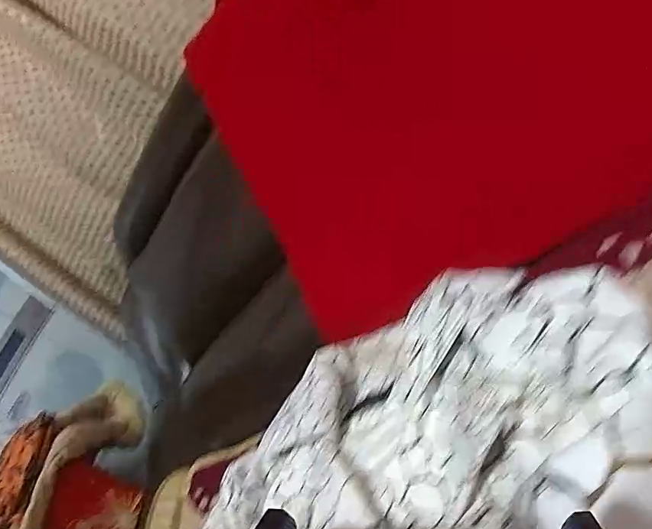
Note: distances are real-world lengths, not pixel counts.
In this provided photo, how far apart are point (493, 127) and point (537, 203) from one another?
0.253 feet

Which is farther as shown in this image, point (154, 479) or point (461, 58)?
point (154, 479)

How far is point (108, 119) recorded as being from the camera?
91.0cm

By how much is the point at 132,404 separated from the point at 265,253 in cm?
53.5

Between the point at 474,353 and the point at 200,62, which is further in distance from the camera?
the point at 200,62

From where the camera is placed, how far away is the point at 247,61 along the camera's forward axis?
0.553 metres

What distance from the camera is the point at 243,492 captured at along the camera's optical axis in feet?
1.258

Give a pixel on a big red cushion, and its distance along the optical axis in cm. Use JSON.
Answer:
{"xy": [529, 66], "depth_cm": 33.9}

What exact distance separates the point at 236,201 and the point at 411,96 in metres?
0.294

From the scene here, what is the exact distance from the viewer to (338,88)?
47.5cm

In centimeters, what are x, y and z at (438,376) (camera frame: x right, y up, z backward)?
(7.0, -7.0, -27.9)

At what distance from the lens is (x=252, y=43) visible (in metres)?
0.546

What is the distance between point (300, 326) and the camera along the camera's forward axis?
1.798 feet

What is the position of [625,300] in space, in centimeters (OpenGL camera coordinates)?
(13.4, -1.0, -18.1)

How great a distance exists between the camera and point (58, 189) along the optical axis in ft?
3.415

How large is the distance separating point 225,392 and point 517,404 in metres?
0.589

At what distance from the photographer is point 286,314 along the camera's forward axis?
1.855ft

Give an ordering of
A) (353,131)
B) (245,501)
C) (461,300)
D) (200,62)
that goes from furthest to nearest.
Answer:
(200,62), (353,131), (245,501), (461,300)
